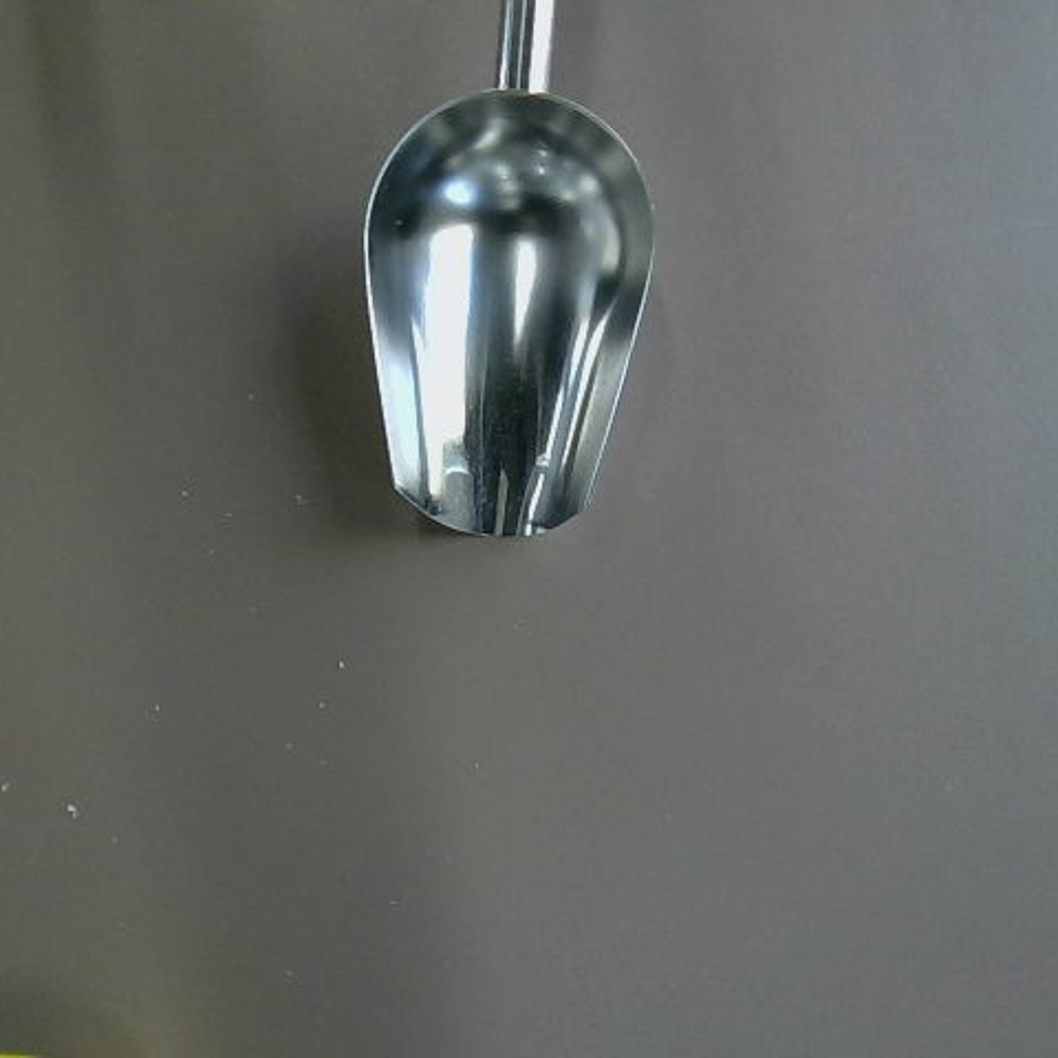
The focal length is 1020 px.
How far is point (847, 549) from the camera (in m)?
0.363
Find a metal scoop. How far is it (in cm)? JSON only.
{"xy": [510, 225], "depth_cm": 35.4}
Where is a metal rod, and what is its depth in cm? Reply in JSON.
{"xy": [523, 67], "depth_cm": 33.5}
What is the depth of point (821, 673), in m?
0.361
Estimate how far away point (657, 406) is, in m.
0.372
